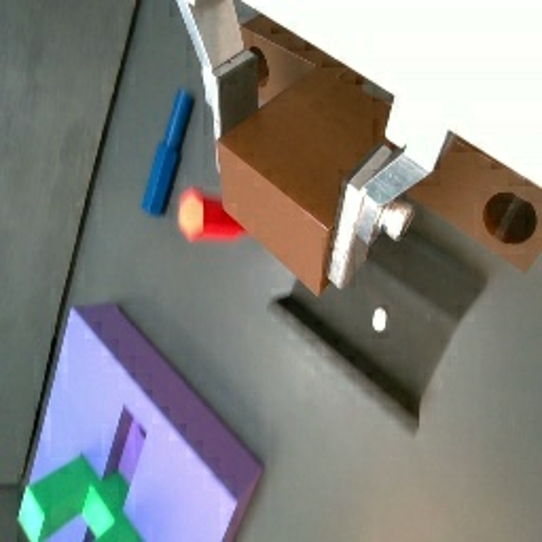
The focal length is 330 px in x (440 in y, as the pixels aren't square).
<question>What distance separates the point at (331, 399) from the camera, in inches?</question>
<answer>Roughly 11.3 in.</answer>
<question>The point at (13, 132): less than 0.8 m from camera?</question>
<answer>Yes</answer>
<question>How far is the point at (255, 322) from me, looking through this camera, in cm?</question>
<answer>It's 31.7 cm away.</answer>
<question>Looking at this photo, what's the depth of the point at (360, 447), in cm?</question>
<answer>It's roughly 27.7 cm from the lens.</answer>
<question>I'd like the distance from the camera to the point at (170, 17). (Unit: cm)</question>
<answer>Around 34.9 cm.</answer>
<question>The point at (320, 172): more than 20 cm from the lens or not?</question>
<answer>No</answer>
